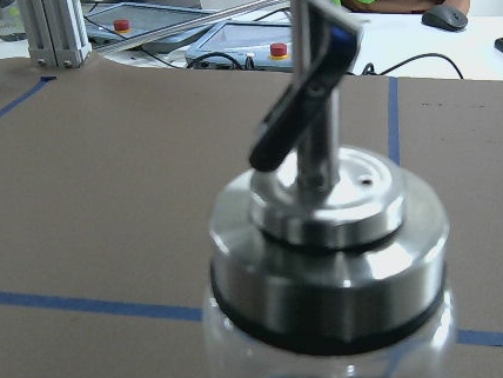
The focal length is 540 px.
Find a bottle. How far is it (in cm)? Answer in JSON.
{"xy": [330, 309], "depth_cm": 10.0}
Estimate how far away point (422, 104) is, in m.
0.58
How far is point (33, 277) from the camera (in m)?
0.34
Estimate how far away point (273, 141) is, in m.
0.10
